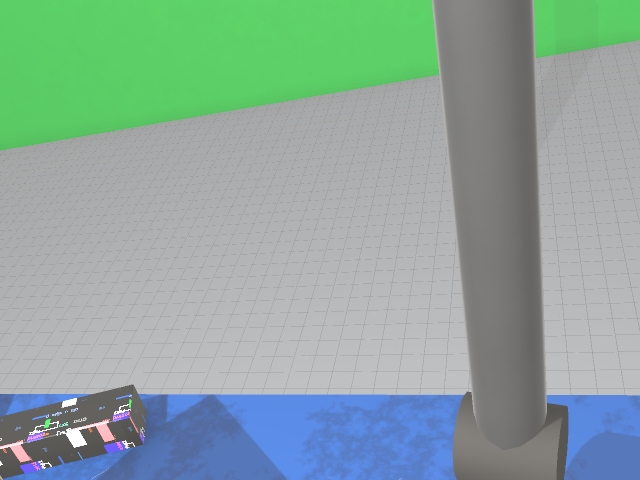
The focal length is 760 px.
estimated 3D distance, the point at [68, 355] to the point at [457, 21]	199.9 centimeters
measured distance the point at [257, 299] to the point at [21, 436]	144.8 centimeters
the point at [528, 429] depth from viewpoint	46.1 centimeters
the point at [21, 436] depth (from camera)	71.3 centimeters
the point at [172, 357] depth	203.2 centimeters
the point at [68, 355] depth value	213.1 centimeters
